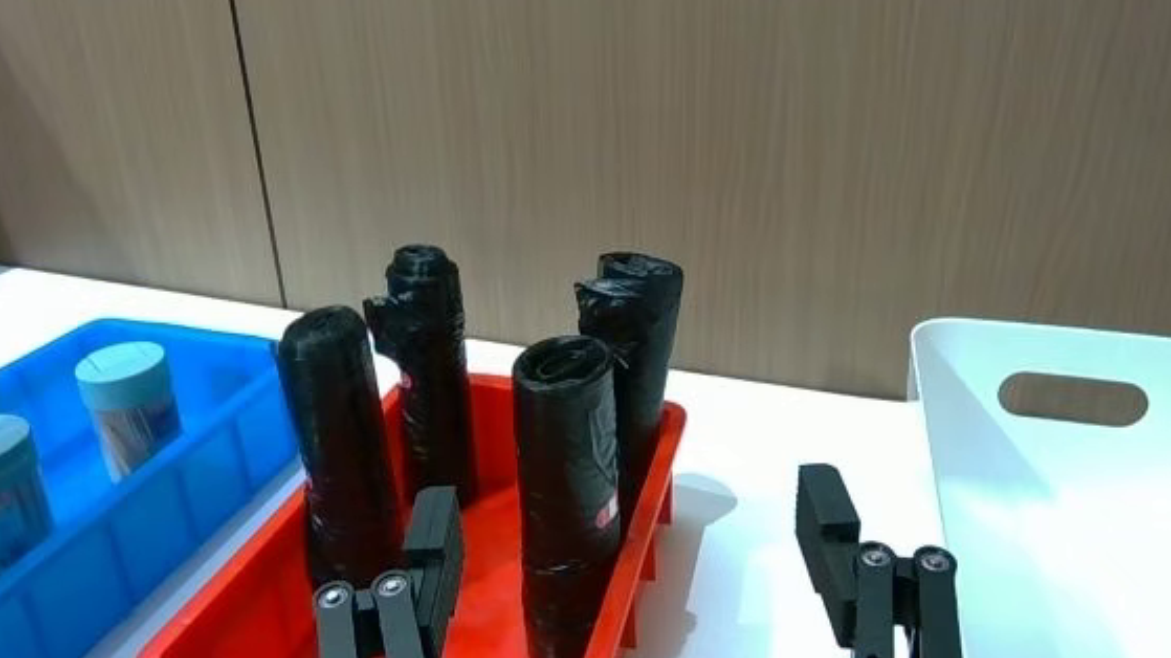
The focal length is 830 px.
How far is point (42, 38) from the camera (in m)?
0.741
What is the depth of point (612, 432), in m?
0.350
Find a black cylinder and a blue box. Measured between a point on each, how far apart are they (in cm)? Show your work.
Black cylinder: at (560, 376), depth: about 33.6 cm
Blue box: at (15, 629), depth: about 35.7 cm
Gap in the image plane: about 26.5 cm
Depth gap = 35.7 - 33.6 = 2.1 cm
Total distance = sqrt(gap in the image plane^2 + depth gap^2) = sqrt(26.5^2 + 2.1^2) = 26.6 cm
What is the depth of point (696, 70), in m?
0.575
